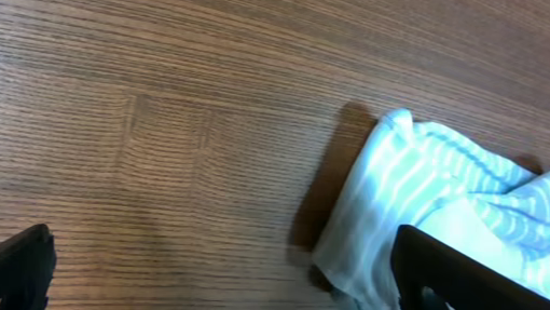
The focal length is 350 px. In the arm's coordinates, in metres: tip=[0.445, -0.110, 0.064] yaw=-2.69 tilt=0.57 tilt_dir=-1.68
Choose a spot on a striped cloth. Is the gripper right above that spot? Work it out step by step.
Striped cloth: at (427, 182)
Spot straight below the gripper: (173, 192)
Offset right in the image ≈ 0.127 m
Offset up in the image ≈ 0.003 m
Image right, in the arm's axes = (cos(yaw), sin(yaw)) = (cos(-2.69), sin(-2.69)) = (-0.900, -0.436)
Image up, in the arm's axes = (-sin(yaw), cos(yaw)) = (0.436, -0.900)
Move = offset right × image right + offset up × image up = 0.127 × (-0.900, -0.436) + 0.003 × (0.436, -0.900) = (-0.113, -0.058) m
Target = tip + move = (0.445, -0.110) + (-0.113, -0.058) = (0.332, -0.168) m
Length of the move = √((-0.113)² + (-0.058)²) = 0.127 m
Lined up (within 0.02 m)? 0.127 ≥ 0.02, so no
